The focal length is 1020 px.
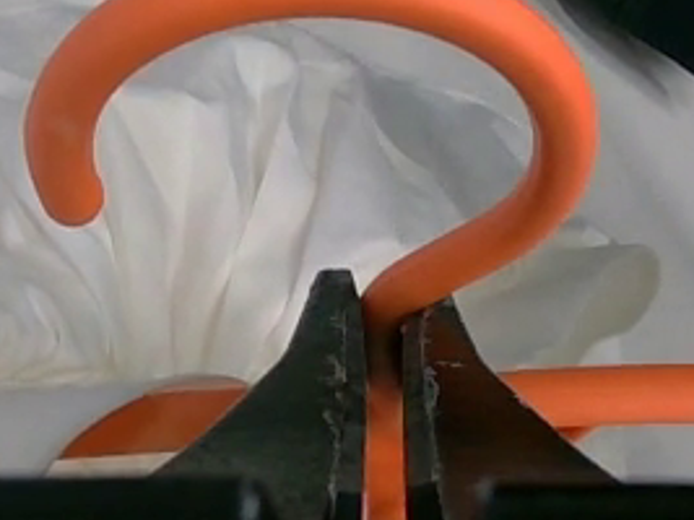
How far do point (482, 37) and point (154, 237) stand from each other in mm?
217

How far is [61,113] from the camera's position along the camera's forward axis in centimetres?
10.3

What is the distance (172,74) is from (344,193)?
67 mm

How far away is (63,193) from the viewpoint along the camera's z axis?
0.12 m

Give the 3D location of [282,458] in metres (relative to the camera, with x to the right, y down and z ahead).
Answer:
(-0.005, 0.016, 0.085)

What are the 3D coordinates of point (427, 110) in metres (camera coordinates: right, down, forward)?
(0.030, -0.057, 0.378)

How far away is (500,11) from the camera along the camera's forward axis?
95mm

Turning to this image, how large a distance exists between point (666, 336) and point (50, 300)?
0.22 metres

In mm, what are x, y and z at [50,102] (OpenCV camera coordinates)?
(-30, -16, 103)

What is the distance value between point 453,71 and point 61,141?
0.31m

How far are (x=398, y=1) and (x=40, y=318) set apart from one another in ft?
0.70

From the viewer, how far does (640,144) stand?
0.41 meters

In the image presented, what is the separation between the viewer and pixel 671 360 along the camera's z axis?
372 millimetres

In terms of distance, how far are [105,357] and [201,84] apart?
0.09m

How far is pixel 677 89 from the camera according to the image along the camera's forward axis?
1.415 ft

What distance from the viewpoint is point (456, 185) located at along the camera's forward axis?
1.202 ft

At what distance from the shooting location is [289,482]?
0.08 m

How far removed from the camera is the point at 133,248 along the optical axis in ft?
0.98
